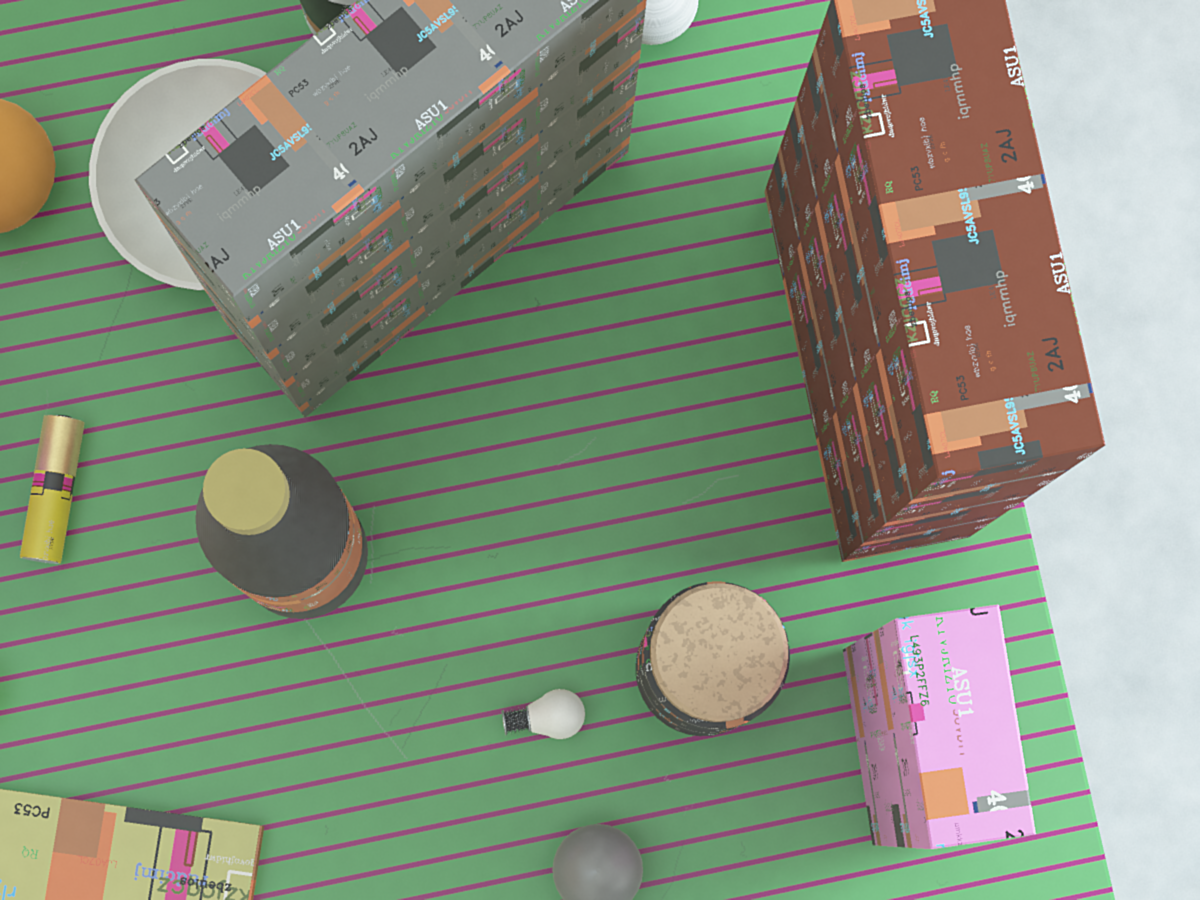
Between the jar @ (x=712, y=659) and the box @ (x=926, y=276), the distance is 22.2cm.
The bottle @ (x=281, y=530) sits 100.3cm from the camera.
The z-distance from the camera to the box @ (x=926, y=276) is 91.6cm.
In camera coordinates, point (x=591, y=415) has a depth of 120.9cm.
